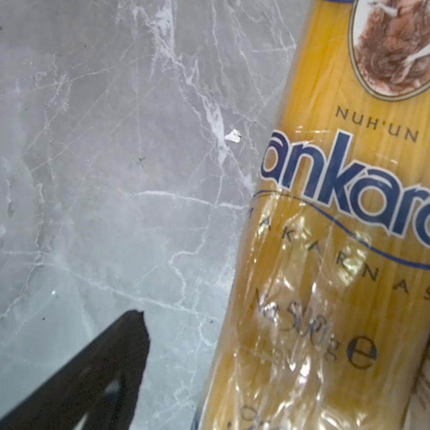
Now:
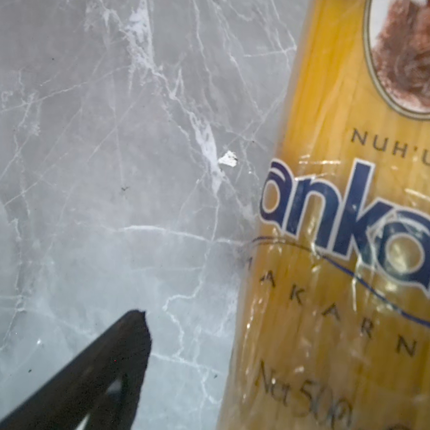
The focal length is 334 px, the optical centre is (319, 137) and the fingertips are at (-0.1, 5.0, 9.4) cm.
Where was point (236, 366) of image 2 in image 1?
[235, 296]
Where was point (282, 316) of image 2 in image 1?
[275, 251]
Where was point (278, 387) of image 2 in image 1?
[269, 309]
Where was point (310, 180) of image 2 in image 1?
[303, 145]
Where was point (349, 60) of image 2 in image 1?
[337, 54]
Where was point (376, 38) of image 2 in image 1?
[358, 38]
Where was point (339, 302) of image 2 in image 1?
[321, 239]
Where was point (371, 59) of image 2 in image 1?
[353, 54]
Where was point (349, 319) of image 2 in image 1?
[328, 252]
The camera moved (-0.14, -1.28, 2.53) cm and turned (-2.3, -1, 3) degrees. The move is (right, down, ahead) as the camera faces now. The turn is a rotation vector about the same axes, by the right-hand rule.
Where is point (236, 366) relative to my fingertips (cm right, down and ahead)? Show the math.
Match in image 1: (235, 296)
Lens distortion: small
Corrected for the turn = (235, 296) rotated by (2.3, 1, -3) degrees = (251, 283)
Parallax in y = 283 − 366 = -83 px
Pixels from centre = 283 − 137 = 146 px
Depth = (focal length × move down − pixels from centre × move ahead) ÷ parallax = (334 × (-1.28) − 146 × 2.53) ÷ (-83) = (-427.52 − 369.38) ÷ (-83) = -796.9 ÷ (-83) = 9.6 cm
Right of the camera ≈ -2.4 cm
Down from the camera ≈ 6.2 cm
From the fingertips = (right, down, depth) − fingertips = (-2.4, 6.2, 9.6) − (-0.1, 5.0, 9.4) = (-2.3, 1.2, 0.2) cm
Would the fingertips close on that exact spot? maybe
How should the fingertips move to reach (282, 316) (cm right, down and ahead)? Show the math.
Match in image 1: (275, 251)
Lens distortion: small
Corrected for the turn = (275, 251) rotated by (2.3, 1, -3) degrees = (287, 238)
Parallax in y = 238 − 316 = -78 px
Pixels from centre = 238 − 137 = 101 px
Depth = (focal length × move down − pixels from centre × move ahead) ÷ parallax = (334 × (-1.28) − 101 × 2.53) ÷ (-78) = (-427.52 − 255.53) ÷ (-78) = -683.05 ÷ (-78) = 8.8 cm
Right of the camera ≈ -1.0 cm
Down from the camera ≈ 4.4 cm
From the fingertips = (right, down, depth) − fingertips = (-1.0, 4.4, 8.8) − (-0.1, 5.0, 9.4) = (-0.9, -0.6, -0.6) cm
Would the fingertips close on that exact spot? yes
